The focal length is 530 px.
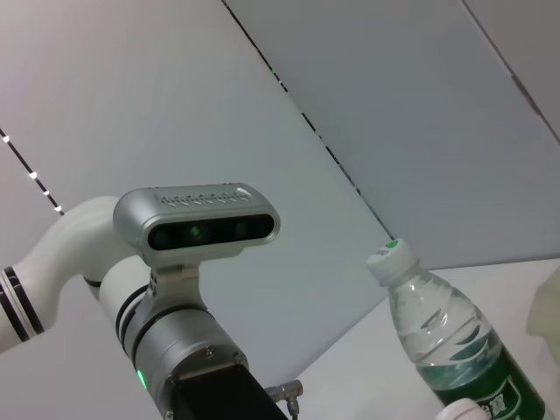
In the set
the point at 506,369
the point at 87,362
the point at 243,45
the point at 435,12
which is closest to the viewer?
the point at 506,369

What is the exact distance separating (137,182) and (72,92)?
16.3 cm

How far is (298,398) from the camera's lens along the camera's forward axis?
749mm

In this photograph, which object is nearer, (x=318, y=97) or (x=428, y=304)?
(x=428, y=304)

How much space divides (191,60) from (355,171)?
1.042 feet

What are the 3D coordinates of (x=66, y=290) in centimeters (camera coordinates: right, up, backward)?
(-31.2, -11.3, -76.2)

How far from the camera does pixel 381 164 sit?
2.604 feet

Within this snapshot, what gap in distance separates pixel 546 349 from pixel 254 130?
54.1cm

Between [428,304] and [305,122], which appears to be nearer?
[428,304]

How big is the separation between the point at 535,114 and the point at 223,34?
0.52m

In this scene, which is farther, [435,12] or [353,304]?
[353,304]

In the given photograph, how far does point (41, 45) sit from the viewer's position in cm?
78.8

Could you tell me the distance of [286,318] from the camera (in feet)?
2.77

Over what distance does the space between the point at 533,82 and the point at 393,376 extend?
353 mm

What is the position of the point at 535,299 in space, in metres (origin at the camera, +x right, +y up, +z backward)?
(0.203, -0.072, -0.437)

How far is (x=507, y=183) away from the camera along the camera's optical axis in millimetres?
617

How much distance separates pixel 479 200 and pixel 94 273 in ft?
1.53

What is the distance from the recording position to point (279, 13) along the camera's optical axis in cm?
76.9

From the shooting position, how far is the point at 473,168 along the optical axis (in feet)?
2.12

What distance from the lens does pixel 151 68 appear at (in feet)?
2.72

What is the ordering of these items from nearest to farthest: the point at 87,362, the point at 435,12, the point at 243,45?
1. the point at 435,12
2. the point at 87,362
3. the point at 243,45

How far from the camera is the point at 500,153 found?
1.960ft

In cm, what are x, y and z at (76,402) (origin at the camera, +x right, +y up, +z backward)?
(-29.4, -26.9, -75.0)
